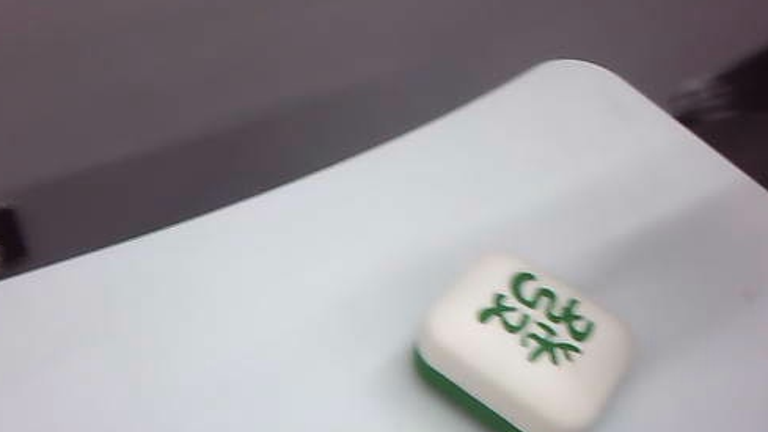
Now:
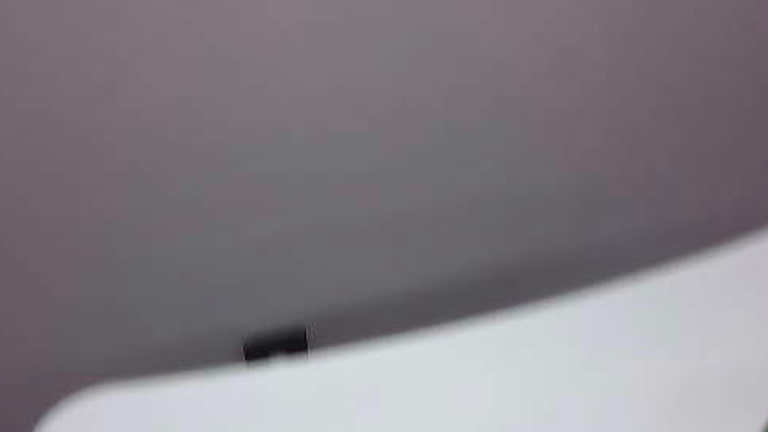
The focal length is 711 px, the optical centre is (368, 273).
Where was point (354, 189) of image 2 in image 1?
[38, 41]
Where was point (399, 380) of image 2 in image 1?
[118, 306]
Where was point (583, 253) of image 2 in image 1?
[324, 100]
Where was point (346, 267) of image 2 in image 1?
[47, 139]
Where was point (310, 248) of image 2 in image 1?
out of view
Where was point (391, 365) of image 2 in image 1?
[106, 287]
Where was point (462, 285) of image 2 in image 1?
[196, 146]
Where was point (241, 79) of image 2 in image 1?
out of view
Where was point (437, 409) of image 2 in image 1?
[168, 336]
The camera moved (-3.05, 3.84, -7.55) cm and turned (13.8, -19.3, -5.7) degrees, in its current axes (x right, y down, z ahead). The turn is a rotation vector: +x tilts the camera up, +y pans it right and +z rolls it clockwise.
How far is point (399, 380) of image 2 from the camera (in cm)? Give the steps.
In image 1: (118, 306)
Lens distortion: small
With the camera's turn undone = (118, 306) rotated by (-13.8, 19.3, 5.7) degrees = (353, 464)
Parallax in y = 464 - 380 = 84 px
Pixels from centre = 464 - 273 = 191 px
Depth = (focal length · move down - pixels from centre · move ahead) / parallax = (711 · 3.84 - 191 · (-7.55)) / 84 = (2730.24 - (-1442.05)) / 84 = 4172.29 / 84 = 49.7 cm
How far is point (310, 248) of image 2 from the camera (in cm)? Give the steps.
In image 1: out of view, so can't triangulate
Depth by eye ≈ 83.1 cm
